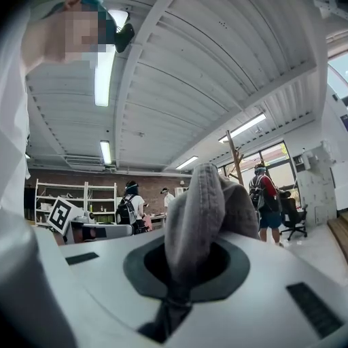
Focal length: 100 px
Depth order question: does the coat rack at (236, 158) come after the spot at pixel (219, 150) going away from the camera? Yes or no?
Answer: No
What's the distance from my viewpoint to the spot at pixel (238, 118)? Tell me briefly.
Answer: Approximately 1.99 metres.
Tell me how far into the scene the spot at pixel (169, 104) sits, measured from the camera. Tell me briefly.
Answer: Looks like 1.72 metres.
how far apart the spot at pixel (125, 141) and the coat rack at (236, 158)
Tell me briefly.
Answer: I'd say 2.87 metres.
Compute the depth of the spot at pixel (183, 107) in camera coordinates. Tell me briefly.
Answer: Close to 1.80 metres.
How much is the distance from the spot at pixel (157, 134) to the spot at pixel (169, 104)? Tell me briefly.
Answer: It comes to 0.98 metres.
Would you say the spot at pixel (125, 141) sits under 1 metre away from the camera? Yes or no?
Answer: No
